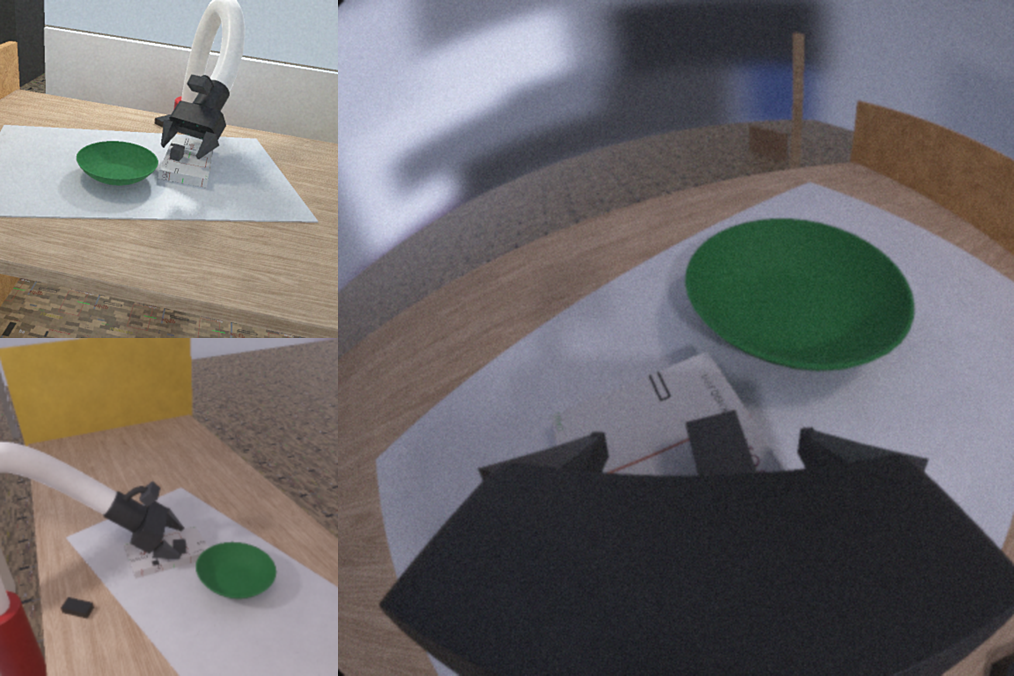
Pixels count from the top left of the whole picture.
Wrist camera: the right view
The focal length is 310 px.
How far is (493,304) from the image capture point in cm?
28.4

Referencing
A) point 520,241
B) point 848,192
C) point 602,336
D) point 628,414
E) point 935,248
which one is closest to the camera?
point 628,414

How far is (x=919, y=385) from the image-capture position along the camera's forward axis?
0.156 m

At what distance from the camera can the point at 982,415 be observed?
127mm

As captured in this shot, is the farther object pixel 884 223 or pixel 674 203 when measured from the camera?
pixel 674 203

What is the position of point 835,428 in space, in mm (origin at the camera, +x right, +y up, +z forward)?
(89, -51, 151)

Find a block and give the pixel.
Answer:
[720,445]

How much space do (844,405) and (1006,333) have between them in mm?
202

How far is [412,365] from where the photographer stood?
9.69 inches

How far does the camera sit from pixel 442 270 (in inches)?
76.60

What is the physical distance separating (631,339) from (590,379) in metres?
0.041

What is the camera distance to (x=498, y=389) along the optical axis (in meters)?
0.205

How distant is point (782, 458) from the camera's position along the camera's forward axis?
14.7cm

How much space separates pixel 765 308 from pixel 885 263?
4.02 inches

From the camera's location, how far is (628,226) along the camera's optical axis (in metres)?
0.346

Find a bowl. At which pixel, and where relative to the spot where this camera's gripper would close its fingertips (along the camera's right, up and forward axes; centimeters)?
(800,295), offset (8.4, 7.7, 10.0)

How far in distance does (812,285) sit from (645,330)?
0.134 metres

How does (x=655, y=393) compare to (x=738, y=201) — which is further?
(x=738, y=201)

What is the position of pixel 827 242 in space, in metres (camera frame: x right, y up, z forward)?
(0.125, 0.080, 0.228)
